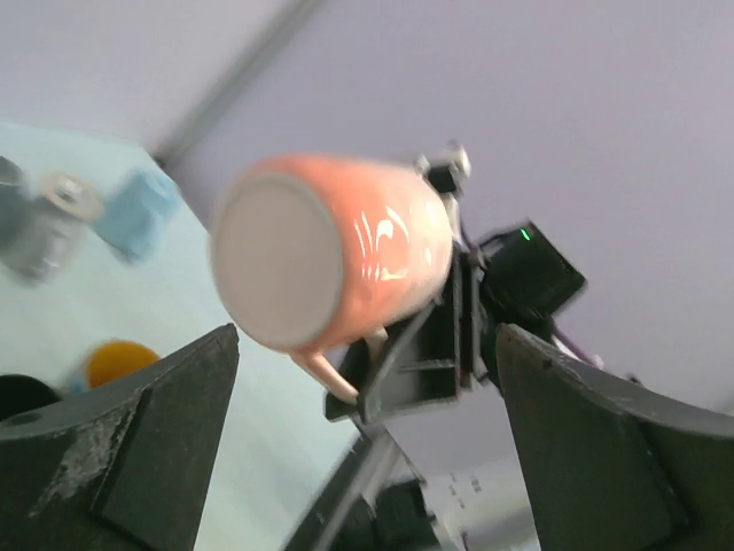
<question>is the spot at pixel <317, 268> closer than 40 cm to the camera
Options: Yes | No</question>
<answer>Yes</answer>
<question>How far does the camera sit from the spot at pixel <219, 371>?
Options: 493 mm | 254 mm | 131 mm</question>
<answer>131 mm</answer>
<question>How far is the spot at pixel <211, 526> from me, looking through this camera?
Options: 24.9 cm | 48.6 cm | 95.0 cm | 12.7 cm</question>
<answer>48.6 cm</answer>
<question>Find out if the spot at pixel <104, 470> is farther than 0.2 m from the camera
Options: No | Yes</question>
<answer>No</answer>
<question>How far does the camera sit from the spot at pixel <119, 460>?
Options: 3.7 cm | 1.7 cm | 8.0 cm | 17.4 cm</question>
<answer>8.0 cm</answer>
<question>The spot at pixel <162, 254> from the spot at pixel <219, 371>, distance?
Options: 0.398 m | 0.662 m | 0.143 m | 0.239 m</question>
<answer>0.662 m</answer>
